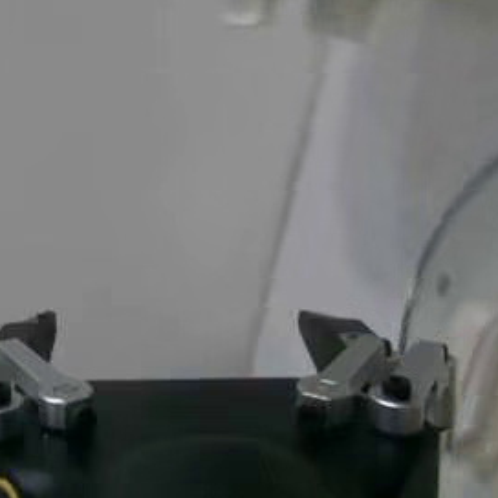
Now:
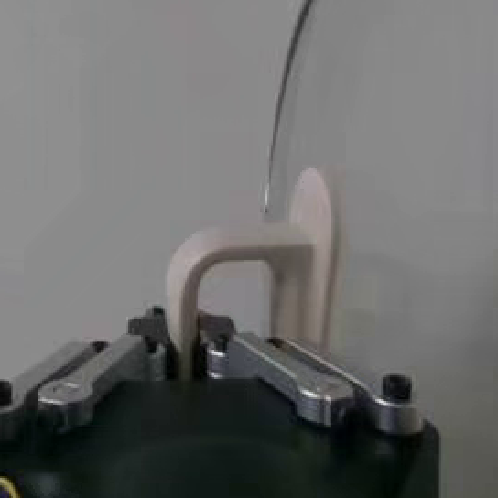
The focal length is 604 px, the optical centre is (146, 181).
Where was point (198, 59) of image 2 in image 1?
[46, 112]
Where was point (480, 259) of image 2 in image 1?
[228, 336]
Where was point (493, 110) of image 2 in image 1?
[263, 221]
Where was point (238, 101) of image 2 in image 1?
[70, 157]
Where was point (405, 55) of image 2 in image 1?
[210, 159]
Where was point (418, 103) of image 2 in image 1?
[211, 199]
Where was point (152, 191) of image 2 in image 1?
out of view
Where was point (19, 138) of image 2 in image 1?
out of view
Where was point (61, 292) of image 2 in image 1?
out of view
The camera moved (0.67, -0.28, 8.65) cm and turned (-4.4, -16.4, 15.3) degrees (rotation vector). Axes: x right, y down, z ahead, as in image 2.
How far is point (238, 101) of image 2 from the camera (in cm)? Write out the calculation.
Same point in image 1: (70, 157)
Lens distortion: small
Corrected for the turn = (70, 157) rotated by (4.4, 16.4, -15.3) degrees = (232, 108)
Parallax in y = 108 − 101 = 7 px, too small to triangulate
Depth ≈ 61.7 cm
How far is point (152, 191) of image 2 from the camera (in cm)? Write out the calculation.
Same point in image 1: out of view, so can't triangulate
Depth ≈ 65.4 cm
